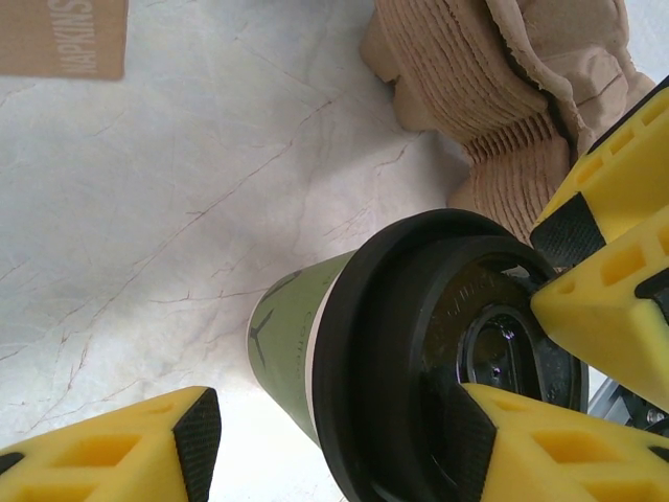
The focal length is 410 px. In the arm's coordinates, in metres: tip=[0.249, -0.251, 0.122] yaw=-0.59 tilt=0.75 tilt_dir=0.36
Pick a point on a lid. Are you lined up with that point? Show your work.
Lid: at (418, 346)
Going straight down, the gripper lands at: (332, 407)
Offset right in the picture ≈ 0.012 m
Offset up in the picture ≈ 0.014 m
Picture right, in the arm's axes = (cos(yaw), sin(yaw)) = (cos(-0.59), sin(-0.59)) = (0.831, -0.556)
Picture up, in the arm's axes = (-sin(yaw), cos(yaw)) = (0.556, 0.831)
Move = offset right × picture right + offset up × picture up = 0.012 × (0.831, -0.556) + 0.014 × (0.556, 0.831) = (0.018, 0.005) m
Target = tip + move = (0.249, -0.251) + (0.018, 0.005) = (0.267, -0.246) m
Distance to move = √(0.018² + 0.005²) = 0.019 m
Lined up (within 0.02 m)? 0.019 < 0.02, so yes
